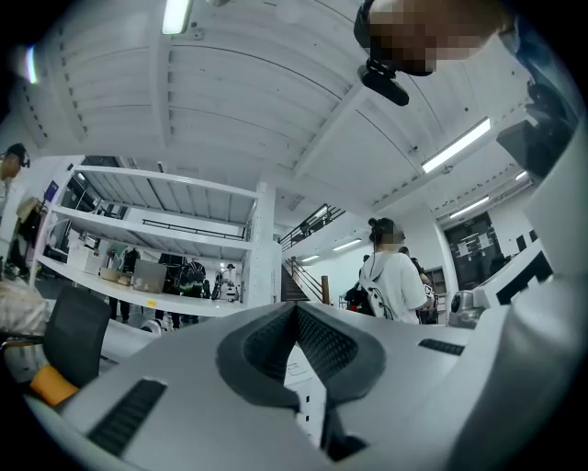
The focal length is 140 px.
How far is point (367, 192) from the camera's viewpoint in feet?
8.024

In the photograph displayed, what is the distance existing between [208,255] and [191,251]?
0.158 meters

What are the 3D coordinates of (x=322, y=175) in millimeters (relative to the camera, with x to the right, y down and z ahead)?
(469, -969, 2100)

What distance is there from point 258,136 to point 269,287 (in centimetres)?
175.4

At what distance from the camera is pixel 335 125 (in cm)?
119.2

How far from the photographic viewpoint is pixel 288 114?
124.5cm

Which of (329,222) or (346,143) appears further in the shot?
(329,222)

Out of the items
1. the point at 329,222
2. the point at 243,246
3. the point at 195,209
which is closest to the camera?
the point at 243,246

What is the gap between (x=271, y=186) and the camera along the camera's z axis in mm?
1693

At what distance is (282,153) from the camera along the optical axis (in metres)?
1.736

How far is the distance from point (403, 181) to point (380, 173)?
23.54 inches

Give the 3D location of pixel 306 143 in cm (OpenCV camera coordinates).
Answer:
(16.4, -118.8, 160.5)

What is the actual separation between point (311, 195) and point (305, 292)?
11.733ft

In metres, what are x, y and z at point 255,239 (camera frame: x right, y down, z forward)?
(-0.253, 0.028, 0.907)

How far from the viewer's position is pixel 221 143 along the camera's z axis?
1.510 meters

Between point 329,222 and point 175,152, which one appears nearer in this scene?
point 175,152

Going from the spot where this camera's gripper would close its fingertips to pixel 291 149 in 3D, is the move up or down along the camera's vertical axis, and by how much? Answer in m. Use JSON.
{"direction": "up", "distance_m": 1.207}

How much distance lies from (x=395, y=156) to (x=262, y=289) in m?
2.494

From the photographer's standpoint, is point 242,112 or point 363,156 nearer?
point 242,112

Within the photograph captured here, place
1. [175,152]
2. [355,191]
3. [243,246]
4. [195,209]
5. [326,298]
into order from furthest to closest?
[326,298]
[355,191]
[175,152]
[195,209]
[243,246]

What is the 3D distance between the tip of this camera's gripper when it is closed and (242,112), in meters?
1.871

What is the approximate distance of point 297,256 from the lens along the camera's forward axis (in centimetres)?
549.7

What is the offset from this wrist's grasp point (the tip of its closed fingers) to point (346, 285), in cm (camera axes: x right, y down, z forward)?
(174.0, 160.0, 414.8)

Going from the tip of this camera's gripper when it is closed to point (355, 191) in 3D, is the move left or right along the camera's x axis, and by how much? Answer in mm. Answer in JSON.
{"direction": "right", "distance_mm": 1156}

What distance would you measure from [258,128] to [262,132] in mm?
65

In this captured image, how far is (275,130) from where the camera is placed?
1.423 metres

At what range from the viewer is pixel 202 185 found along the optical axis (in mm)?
858
